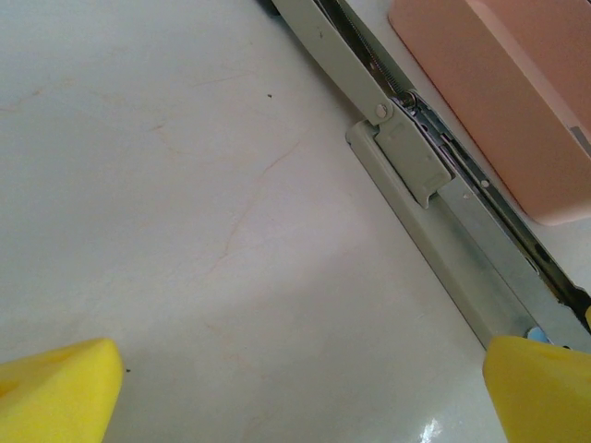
> Find the distance between the point at 569,383 and the camera. In meters, please. Leave out the unit.
0.067
> Find the distance between the stapler seen at 416,166 and the camera. In meters, please. Leave out the unit.
0.153
> Find the distance between the point at 557,81 and the camera. In meters, please. Leave out the unit.
0.262
> Find the distance between the point at 206,290 and the camera. In meters, please. Leave out the unit.
0.122
> Find the distance between the point at 421,126 and the camera. In meters, please. Leave out the unit.
0.148
> Find the distance between the point at 416,233 and the camera. In meters, please. Leave out the unit.
0.159
> If I'm looking through this camera, how far away is the point at 96,32? In meters, please. Leave out the unit.
0.148
> What's the depth of the point at 366,313 in this frame? In meters, please. Leave out the unit.
0.140
